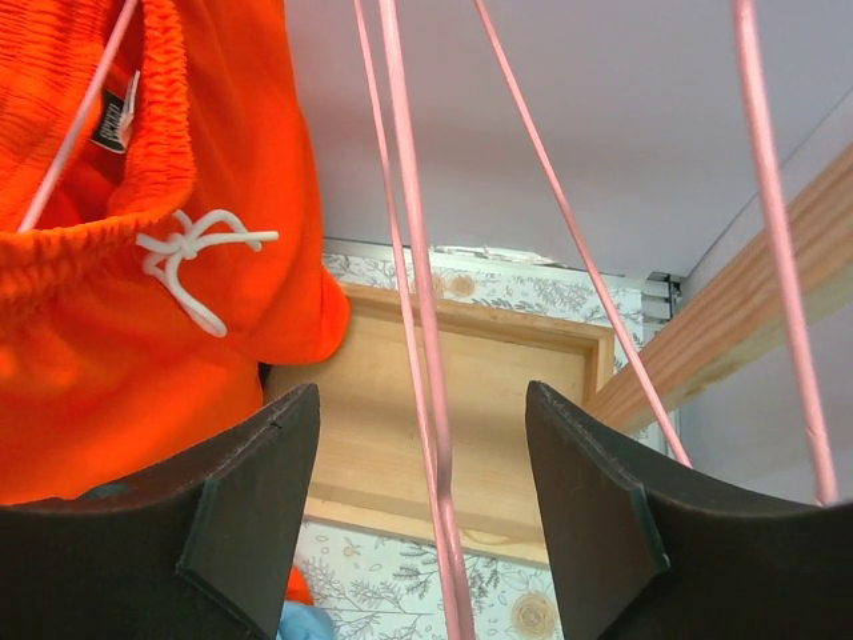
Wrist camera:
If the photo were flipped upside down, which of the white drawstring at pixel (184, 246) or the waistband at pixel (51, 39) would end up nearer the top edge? The white drawstring
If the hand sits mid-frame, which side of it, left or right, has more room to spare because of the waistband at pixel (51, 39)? Right
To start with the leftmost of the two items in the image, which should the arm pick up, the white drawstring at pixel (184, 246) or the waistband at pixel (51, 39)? The waistband
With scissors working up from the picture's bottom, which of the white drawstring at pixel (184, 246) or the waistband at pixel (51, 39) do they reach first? The white drawstring
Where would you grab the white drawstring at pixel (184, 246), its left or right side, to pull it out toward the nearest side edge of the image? Left
